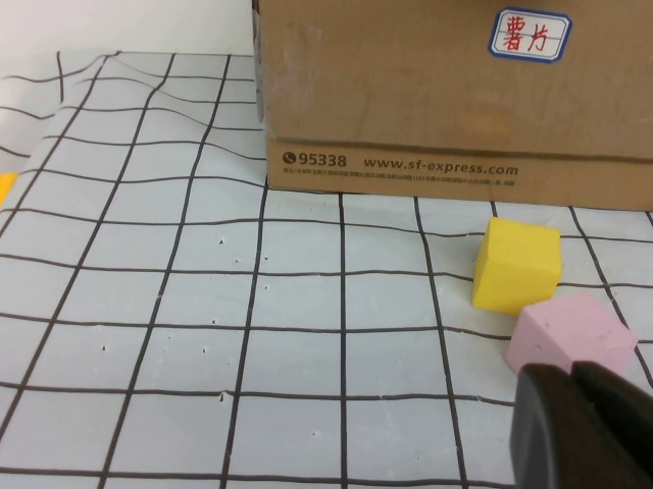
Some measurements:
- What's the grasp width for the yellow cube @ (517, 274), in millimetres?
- About 41 mm.
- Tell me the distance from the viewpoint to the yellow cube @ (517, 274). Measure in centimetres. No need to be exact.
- About 31 cm.
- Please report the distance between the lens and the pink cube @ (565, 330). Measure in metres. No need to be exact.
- About 0.27 m.
